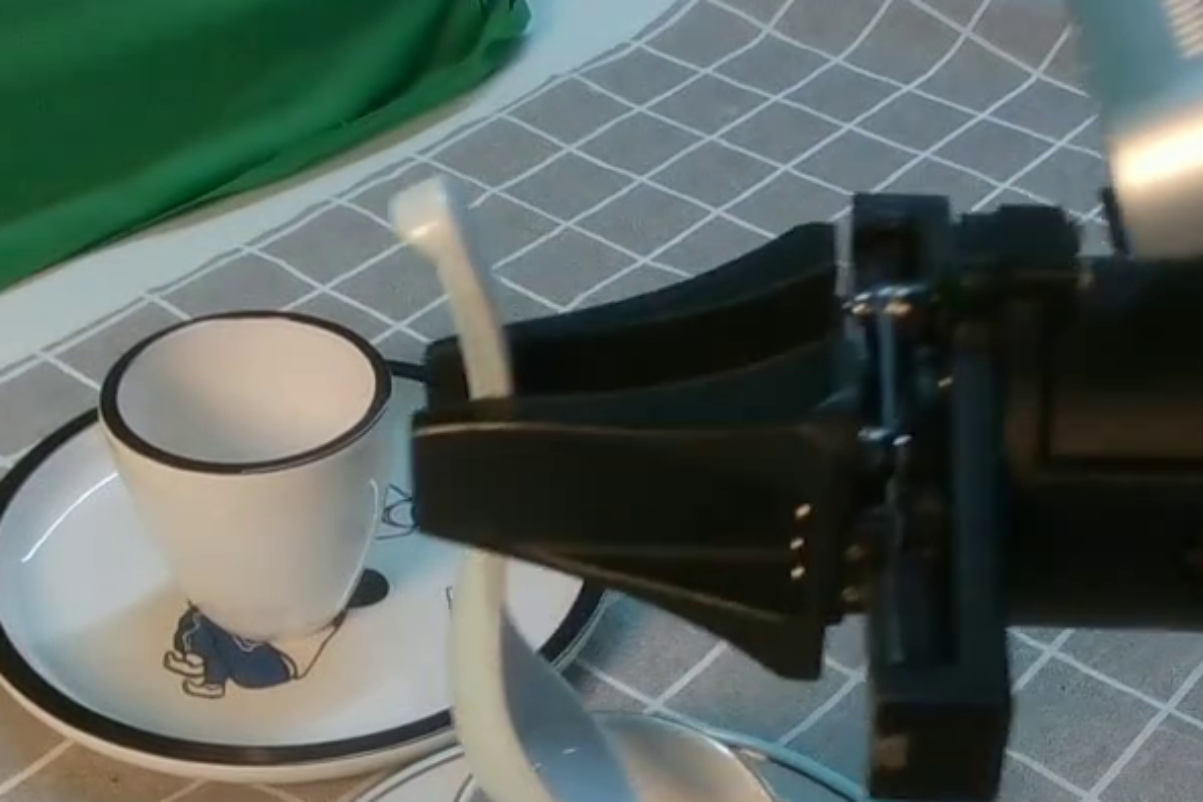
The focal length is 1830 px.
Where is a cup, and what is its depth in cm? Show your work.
Location: (250, 392)
Edge pixels: (218, 315), (321, 625)
Apparent size = √((321 − 218)² + (625 − 315)²) = 327 px
Physical size ≈ 9.2 cm
Distance from the camera = focal length × physical size / apparent size = 1830 × 9.2 / 327 = 51.5 cm
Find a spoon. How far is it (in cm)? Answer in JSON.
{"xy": [540, 754], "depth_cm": 34.6}
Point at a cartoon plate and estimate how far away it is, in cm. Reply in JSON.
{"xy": [197, 703], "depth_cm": 52.0}
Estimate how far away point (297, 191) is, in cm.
74.4
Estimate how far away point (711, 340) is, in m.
0.30
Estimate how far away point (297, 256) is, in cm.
70.8
